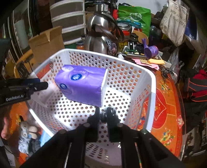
How far does the camera sit from the purple tissue pack seen at <82, 84>? about 0.159 m
What distance separates the spot at pixel <62, 83> from the camera? about 0.167 m
Estimate how far from the lens the desk seen at <167, 116> is. about 0.210 m
Along the optical axis, what's the offset from the spot at pixel <56, 135> to the steel kettle seen at <101, 42>? about 0.208 m
Would you say the spot at pixel <52, 123> or the spot at pixel <120, 26> is farther from the camera? the spot at pixel <120, 26>
The spot at pixel <54, 87> is how far from the camera? about 0.258 m
